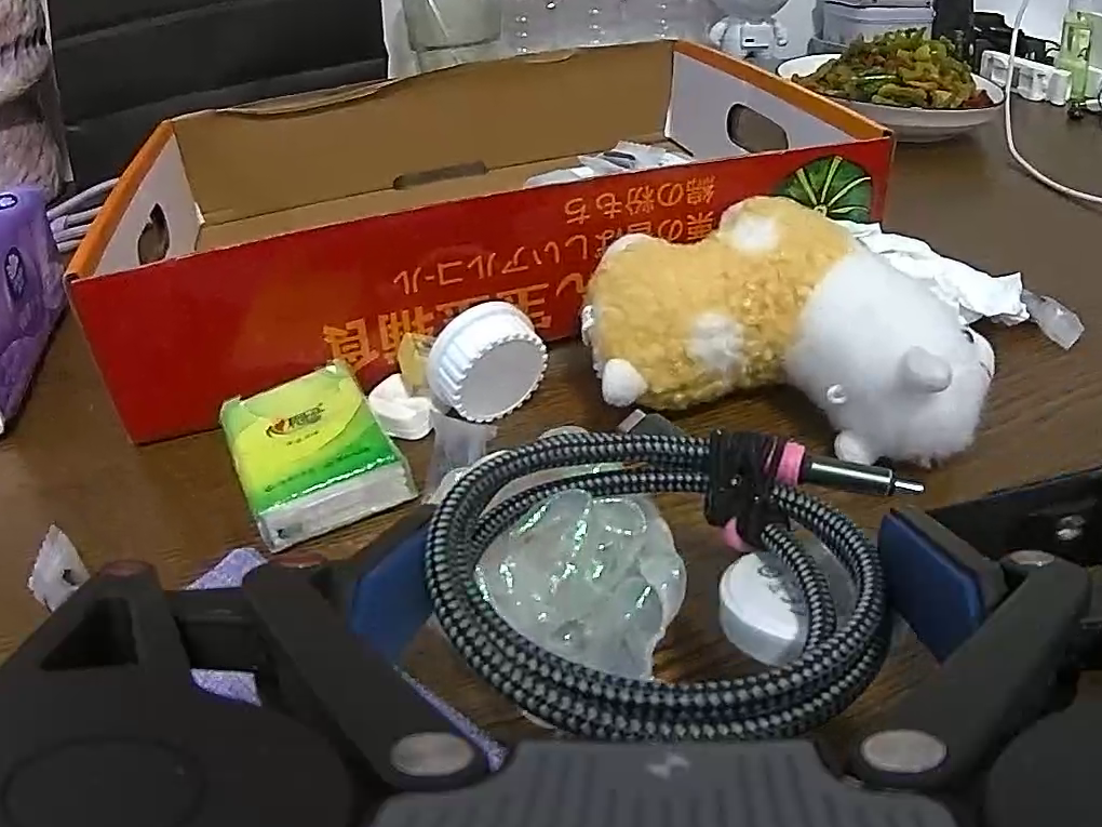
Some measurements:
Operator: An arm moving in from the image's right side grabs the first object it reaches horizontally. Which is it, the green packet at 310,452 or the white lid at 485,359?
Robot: the white lid
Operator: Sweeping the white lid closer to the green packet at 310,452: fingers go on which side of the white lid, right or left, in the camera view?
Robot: right
